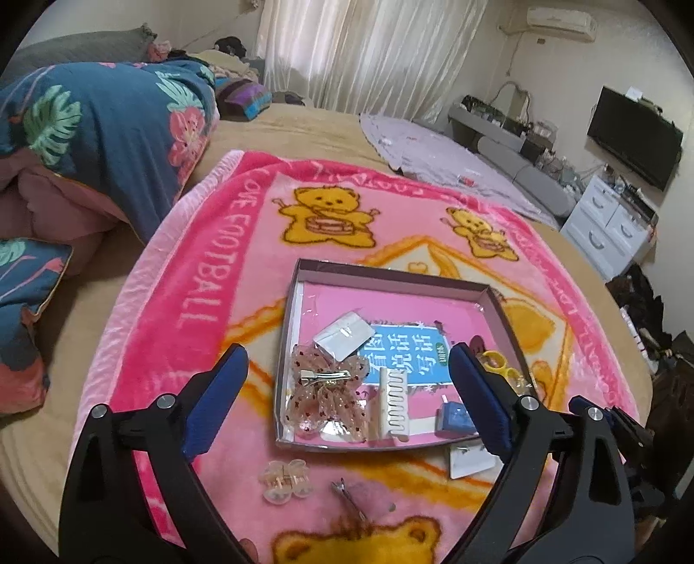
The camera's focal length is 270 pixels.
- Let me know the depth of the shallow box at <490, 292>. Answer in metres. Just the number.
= 0.382
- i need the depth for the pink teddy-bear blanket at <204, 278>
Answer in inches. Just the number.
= 12.8
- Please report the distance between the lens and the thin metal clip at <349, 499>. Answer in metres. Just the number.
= 0.161
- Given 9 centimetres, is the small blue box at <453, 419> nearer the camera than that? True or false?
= False
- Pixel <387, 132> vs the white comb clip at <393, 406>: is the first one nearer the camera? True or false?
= False
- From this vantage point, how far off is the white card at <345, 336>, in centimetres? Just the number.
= 28.6
